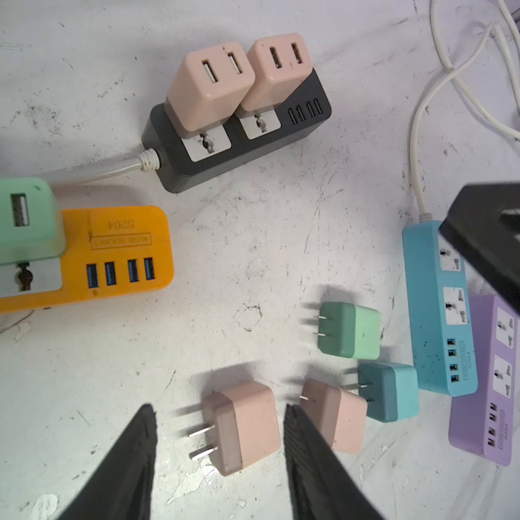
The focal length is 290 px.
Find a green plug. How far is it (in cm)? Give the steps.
Position in the image: (349, 323)
Opposite edges: (318, 329), (380, 332)
Size in pixels = √((380 − 318)² + (332 − 329)²) = 62 px
Actual size ≈ 5.2 cm
Depth = focal length × actual size ÷ size in pixels = 290 × 5.2 ÷ 62 = 24.3 cm
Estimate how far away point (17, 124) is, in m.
0.185
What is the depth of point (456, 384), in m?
0.275
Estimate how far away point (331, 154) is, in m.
0.292
